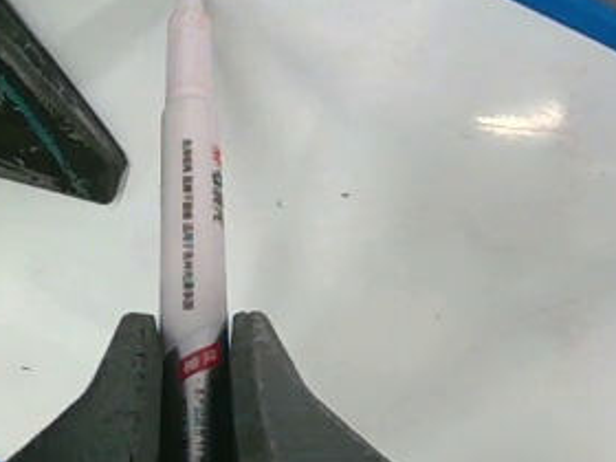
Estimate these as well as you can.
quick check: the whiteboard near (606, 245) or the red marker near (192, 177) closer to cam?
The red marker

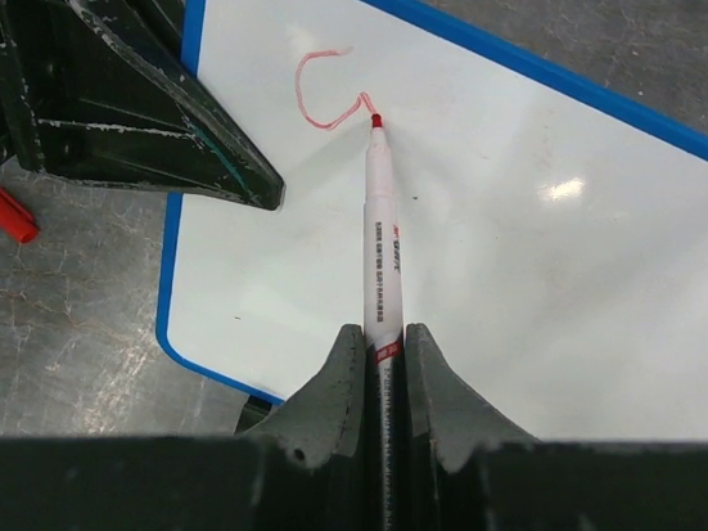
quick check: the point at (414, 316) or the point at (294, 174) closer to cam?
The point at (294, 174)

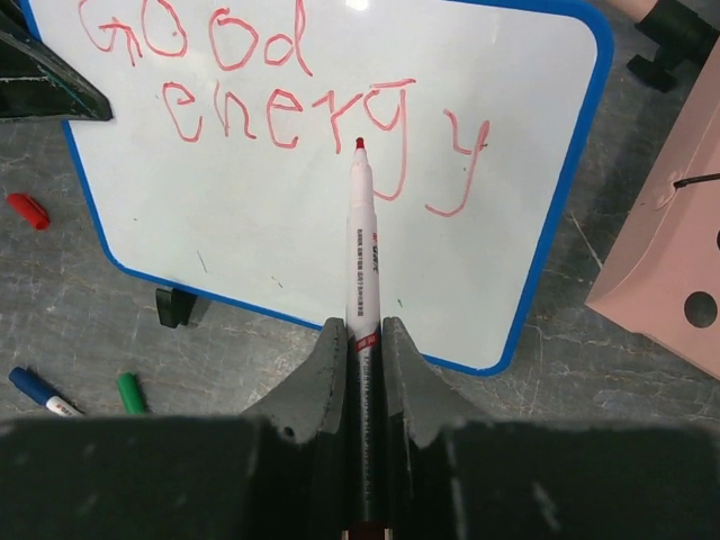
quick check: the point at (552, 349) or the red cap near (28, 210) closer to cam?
The point at (552, 349)

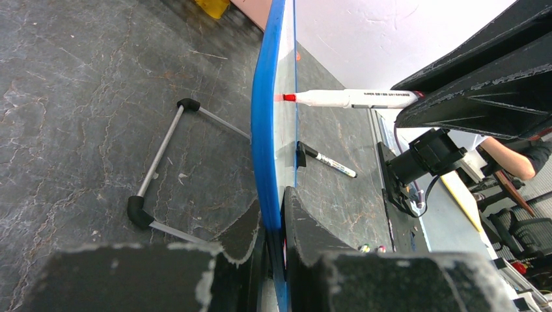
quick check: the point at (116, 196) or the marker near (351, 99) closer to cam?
The marker near (351, 99)

